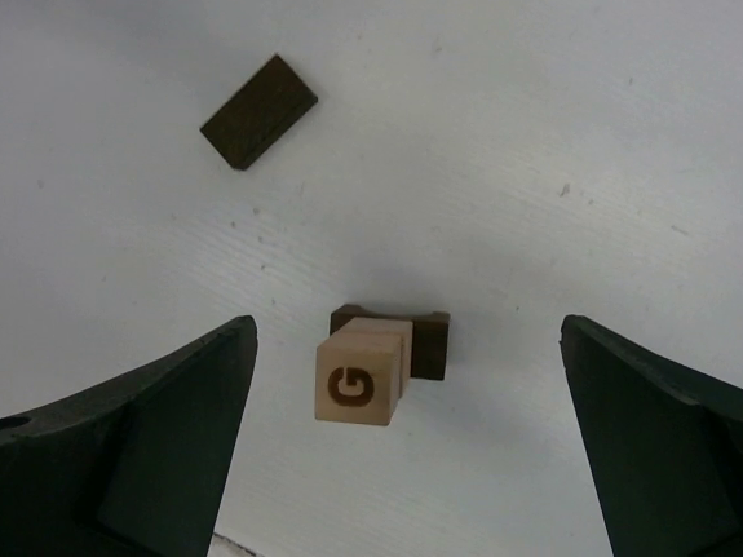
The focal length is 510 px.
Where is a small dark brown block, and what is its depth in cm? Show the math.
Position in the image: (274, 98)
Endpoints: (219, 151), (298, 76)
Size in the image = √((298 - 219)² + (151 - 76)²) = 109 px
Actual size ≈ 5.8 cm
Depth = focal length · actual size / size in the image = 510 · 5.8 / 109 = 27.1 cm
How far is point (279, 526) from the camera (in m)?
0.294
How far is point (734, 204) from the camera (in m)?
0.258
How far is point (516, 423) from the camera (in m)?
0.276
